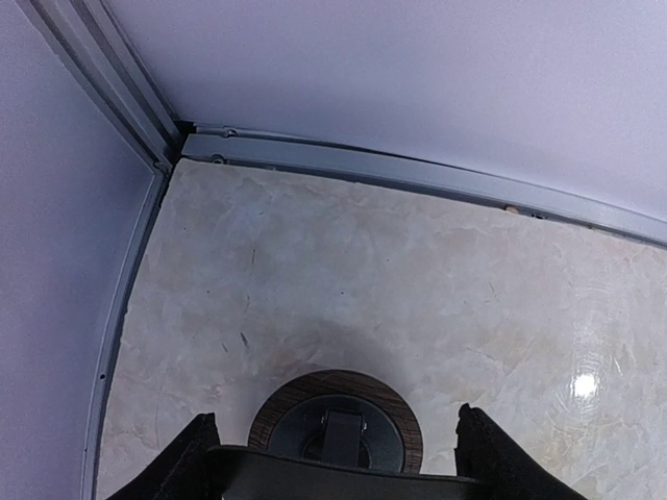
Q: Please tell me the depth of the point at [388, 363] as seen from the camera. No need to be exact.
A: 209 millimeters
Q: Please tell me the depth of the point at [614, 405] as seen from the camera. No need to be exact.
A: 189 millimeters
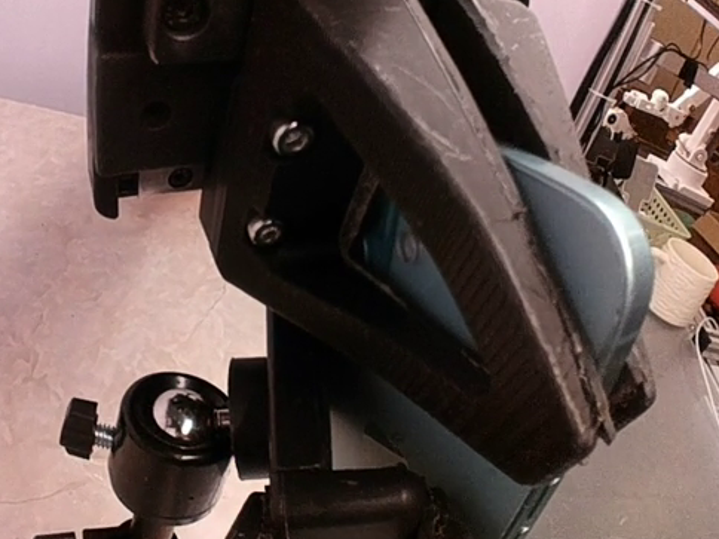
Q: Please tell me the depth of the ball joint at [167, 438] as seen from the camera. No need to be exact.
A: 115 millimeters
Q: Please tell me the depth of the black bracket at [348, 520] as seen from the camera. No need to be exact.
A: 73 millimeters
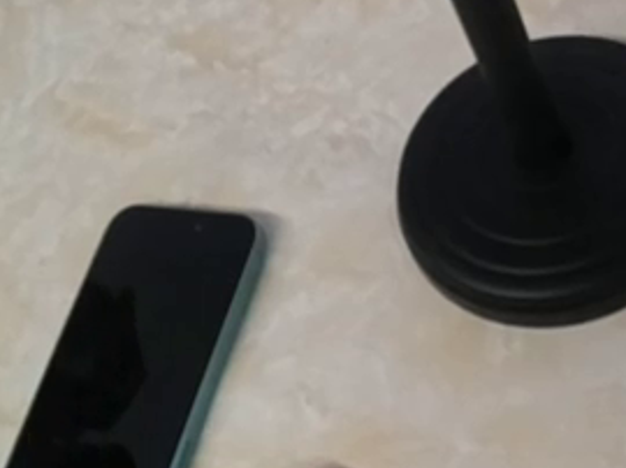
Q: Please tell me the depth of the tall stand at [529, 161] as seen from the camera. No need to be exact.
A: 384 millimeters
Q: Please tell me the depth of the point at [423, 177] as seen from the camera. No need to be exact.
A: 411 millimeters
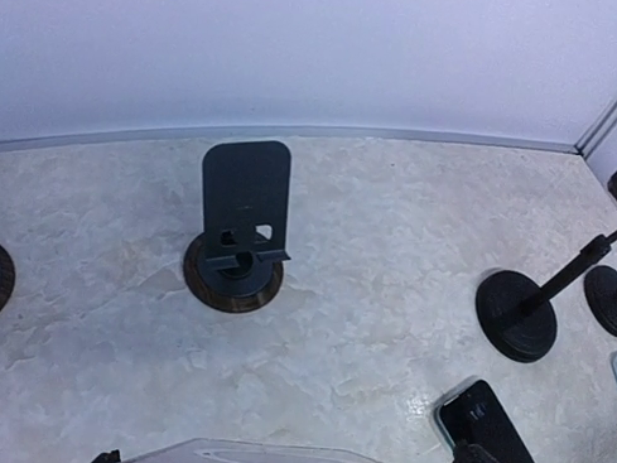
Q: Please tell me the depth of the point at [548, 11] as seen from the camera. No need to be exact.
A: 516 millimeters
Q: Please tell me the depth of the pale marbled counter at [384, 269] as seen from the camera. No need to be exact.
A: 461 millimeters
